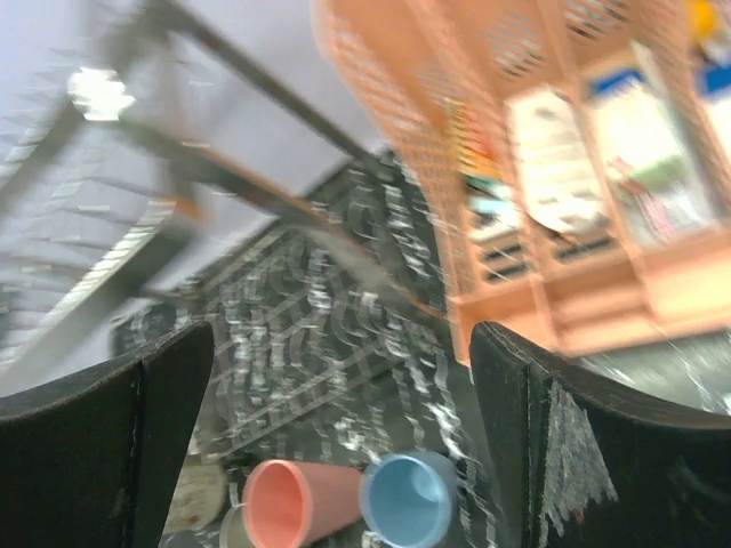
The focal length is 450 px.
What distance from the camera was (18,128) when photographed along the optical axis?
0.549 m

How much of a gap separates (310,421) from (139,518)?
0.532 meters

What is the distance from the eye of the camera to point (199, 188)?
0.928 ft

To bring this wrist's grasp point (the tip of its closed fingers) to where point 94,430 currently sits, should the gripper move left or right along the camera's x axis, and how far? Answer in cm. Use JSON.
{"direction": "left", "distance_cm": 4.1}

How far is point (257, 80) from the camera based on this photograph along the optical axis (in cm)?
45.2

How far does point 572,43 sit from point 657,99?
111mm

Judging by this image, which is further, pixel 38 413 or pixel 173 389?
pixel 173 389

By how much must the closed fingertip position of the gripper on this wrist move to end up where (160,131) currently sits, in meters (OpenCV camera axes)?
(-0.111, -0.101, 0.108)

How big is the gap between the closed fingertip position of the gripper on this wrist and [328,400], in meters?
0.478

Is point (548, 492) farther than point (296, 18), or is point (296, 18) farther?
point (296, 18)

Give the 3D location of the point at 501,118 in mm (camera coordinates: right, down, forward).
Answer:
(156, -184, 515)

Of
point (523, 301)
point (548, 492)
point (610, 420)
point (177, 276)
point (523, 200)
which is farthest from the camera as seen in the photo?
point (177, 276)

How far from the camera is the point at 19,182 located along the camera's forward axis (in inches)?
18.22

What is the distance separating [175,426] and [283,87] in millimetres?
437

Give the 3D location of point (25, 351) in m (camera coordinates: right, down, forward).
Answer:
(-0.229, 0.049, 0.299)

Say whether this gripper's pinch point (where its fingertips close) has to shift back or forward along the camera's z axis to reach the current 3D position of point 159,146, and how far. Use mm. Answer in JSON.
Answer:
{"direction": "forward", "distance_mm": 110}

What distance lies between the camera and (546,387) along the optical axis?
0.301 ft

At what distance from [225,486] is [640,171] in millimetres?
665

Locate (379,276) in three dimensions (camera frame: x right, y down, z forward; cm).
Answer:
(1.2, -0.1, 39.1)

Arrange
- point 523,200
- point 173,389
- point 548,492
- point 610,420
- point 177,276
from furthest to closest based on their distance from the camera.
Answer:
point 177,276 > point 523,200 > point 173,389 > point 548,492 > point 610,420

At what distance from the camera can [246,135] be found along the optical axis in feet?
2.055

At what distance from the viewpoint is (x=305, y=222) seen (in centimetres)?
35.0

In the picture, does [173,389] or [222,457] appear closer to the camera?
[173,389]

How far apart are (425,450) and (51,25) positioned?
1.981 feet

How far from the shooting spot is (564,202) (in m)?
0.474

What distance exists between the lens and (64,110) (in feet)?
1.373

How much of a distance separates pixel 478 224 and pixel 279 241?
13.88 inches
